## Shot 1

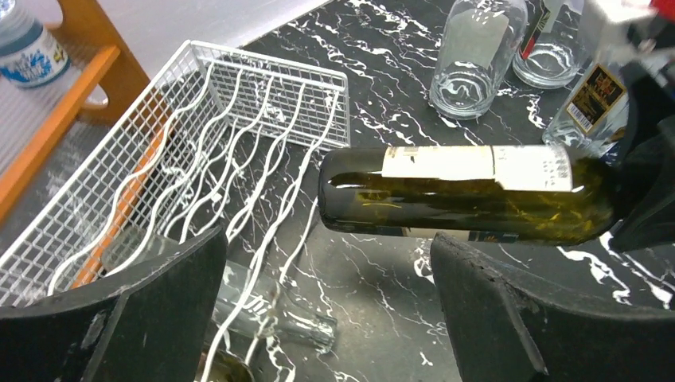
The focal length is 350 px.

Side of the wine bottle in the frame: right.
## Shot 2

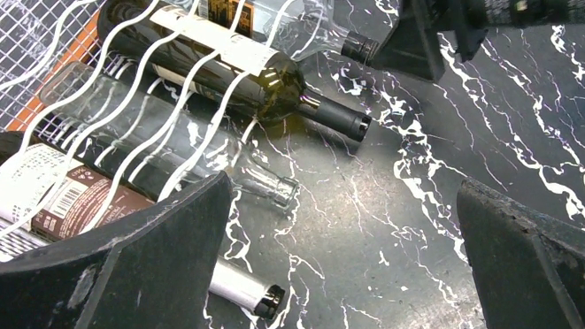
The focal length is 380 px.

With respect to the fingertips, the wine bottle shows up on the left side of the frame.
